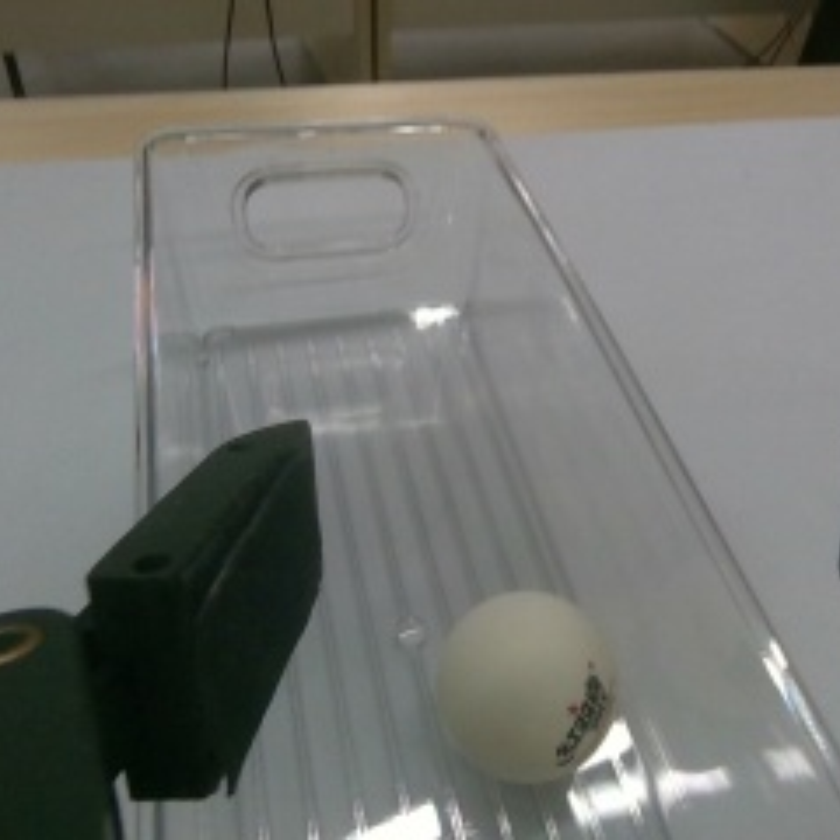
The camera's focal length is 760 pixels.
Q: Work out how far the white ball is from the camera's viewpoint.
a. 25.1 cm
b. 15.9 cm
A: b. 15.9 cm
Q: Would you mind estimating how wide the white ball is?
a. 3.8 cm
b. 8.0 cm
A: a. 3.8 cm
